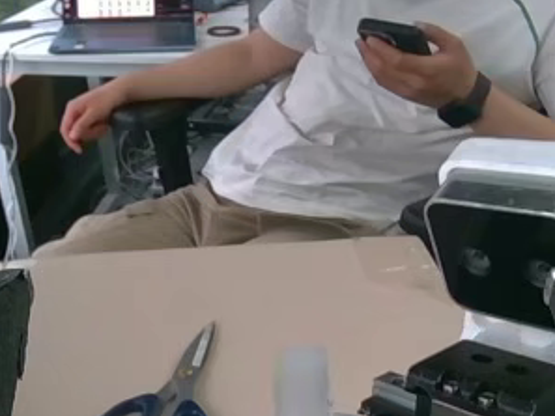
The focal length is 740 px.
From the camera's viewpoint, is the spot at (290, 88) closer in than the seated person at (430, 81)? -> no
